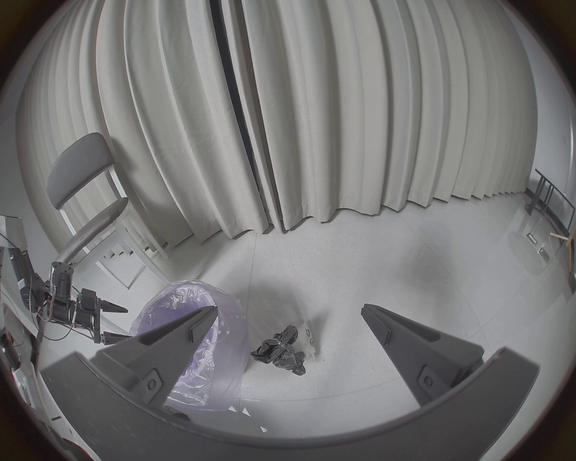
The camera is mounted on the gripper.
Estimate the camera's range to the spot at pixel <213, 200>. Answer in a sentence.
Looking through the camera, the spot at pixel <213, 200> is about 661 mm away.
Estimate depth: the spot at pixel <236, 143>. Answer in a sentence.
The camera sees the spot at pixel <236, 143> at a depth of 529 mm.
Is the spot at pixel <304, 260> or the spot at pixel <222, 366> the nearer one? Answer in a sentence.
Of the two, the spot at pixel <304, 260> and the spot at pixel <222, 366>, the one nearest the camera is the spot at pixel <222, 366>.
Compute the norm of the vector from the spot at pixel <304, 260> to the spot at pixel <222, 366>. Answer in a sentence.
Between the spot at pixel <304, 260> and the spot at pixel <222, 366>, the distance is 480 mm.
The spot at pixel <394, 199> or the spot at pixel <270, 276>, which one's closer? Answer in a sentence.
Of the spot at pixel <270, 276> and the spot at pixel <394, 199>, the one in front from the camera's view is the spot at pixel <270, 276>.
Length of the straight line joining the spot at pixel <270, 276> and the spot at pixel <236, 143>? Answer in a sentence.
Measured in 3D, the distance from the spot at pixel <270, 276> to the spot at pixel <236, 143> is 535 mm.
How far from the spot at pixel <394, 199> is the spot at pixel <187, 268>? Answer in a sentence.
The distance of the spot at pixel <187, 268> from the spot at pixel <394, 199> is about 1137 mm.
